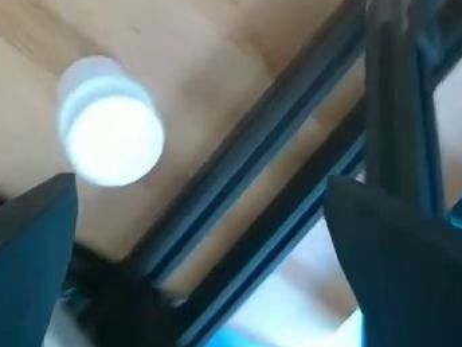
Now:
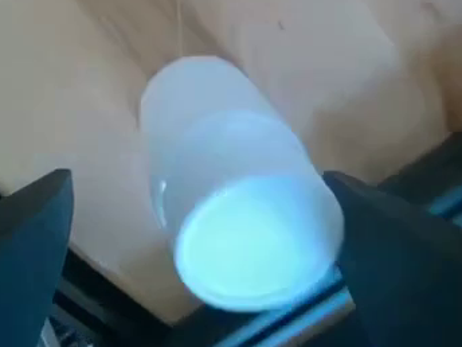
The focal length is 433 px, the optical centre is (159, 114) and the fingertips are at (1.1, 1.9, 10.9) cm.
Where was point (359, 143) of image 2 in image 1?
[216, 97]
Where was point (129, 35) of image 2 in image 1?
[37, 50]
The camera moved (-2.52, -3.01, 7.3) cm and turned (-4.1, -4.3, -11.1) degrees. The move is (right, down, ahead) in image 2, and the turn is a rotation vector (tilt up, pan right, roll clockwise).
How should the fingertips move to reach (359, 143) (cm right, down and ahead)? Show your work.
Match in image 1: (216, 97)
Lens distortion: small
Corrected for the turn = (216, 97) rotated by (4.1, 4.3, 11.1) degrees = (255, 80)
Parallax in x = 255 − 359 = -104 px
Pixels from centre = 255 − 159 = 96 px
Depth = (focal length × move right − pixels from centre × move ahead) ÷ parallax = (433 × (-2.52) − 96 × 7.3) ÷ (-104) = (-1091.16 − 700.8) ÷ (-104) = -1791.96 ÷ (-104) = 17.2 cm
Right of the camera = (x − centre x) × depth ÷ focal length = (359 − 159) × 17.2 ÷ 433 = 7.9 cm
Down from the camera = (y − centre y) × depth ÷ focal length = (143 − 114) × 17.2 ÷ 433 = 1.2 cm
Offset = (right, down, depth) − fingertips = (7.9, 1.2, 17.2) − (1.1, 1.9, 10.9) = (6.8, -0.7, 6.3) cm
Between the fingers? no
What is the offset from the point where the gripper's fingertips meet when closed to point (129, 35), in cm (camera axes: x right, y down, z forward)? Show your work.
Match in image 1: (37, 50)
Lens distortion: small
Corrected for the turn = (37, 50) rotated by (4.1, 4.3, 11.1) degrees = (87, 0)
Parallax in x = 87 − 129 = -42 px
Pixels from centre = 87 − 159 = -72 px
Depth = (focal length × move right − pixels from centre × move ahead) ÷ parallax = (433 × (-2.52) − (-72) × 7.3) ÷ (-42) = (-1091.16 − (-525.6)) ÷ (-42) = -565.56 ÷ (-42) = 13.5 cm
Right of the camera = (x − centre x) × depth ÷ focal length = (129 − 159) × 13.5 ÷ 433 = -0.9 cm
Down from the camera = (y − centre y) × depth ÷ focal length = (35 − 114) × 13.5 ÷ 433 = -2.5 cm
Offset = (right, down, depth) − fingertips = (-0.9, -2.5, 13.5) − (1.1, 1.9, 10.9) = (-2.0, -4.4, 2.6) cm
Between the fingers? no
